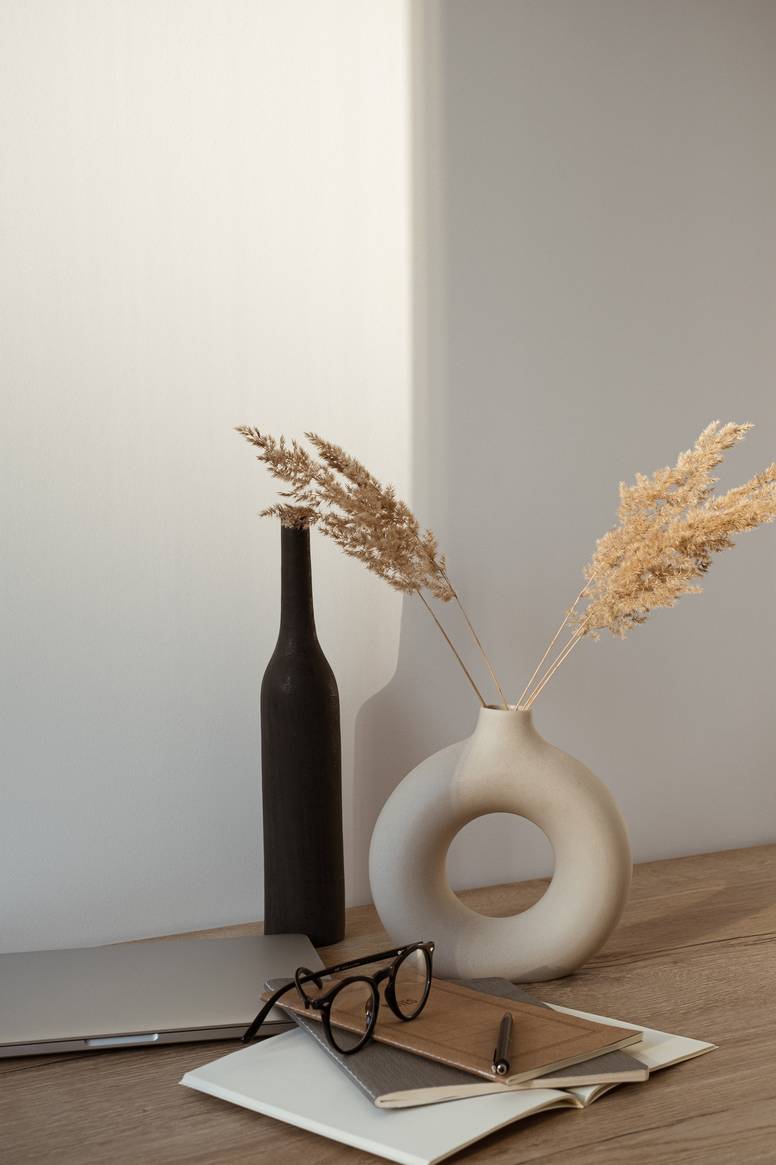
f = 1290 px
**Question:** Does the gap between the lens and the dark brown ceramic bottle exceed 2.4 m?
A: No
B: Yes
**Answer:** A

**Question:** What's the depth of the black eyeglasses in this frame?
A: 0.824 m
B: 3.745 m
C: 1.757 m
**Answer:** A

**Question:** Do you think the brown leather notebook located at (478, 1028) or the cream donut vase is closer to the camera?
A: the cream donut vase
B: the brown leather notebook
**Answer:** B

**Question:** Is pixel (533, 258) or pixel (638, 593) the nearer one?
A: pixel (533, 258)
B: pixel (638, 593)
**Answer:** B

**Question:** Depth of pixel (135, 657) from the viewer?
A: 0.609 m
B: 1.059 m
C: 0.350 m
**Answer:** B

